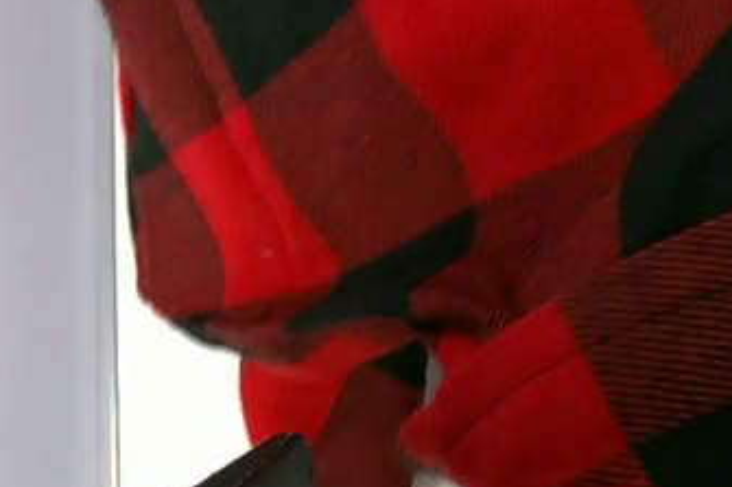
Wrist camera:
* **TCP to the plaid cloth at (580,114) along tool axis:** 1.9 centimetres.
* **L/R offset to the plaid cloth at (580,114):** 1.3 centimetres to the right.
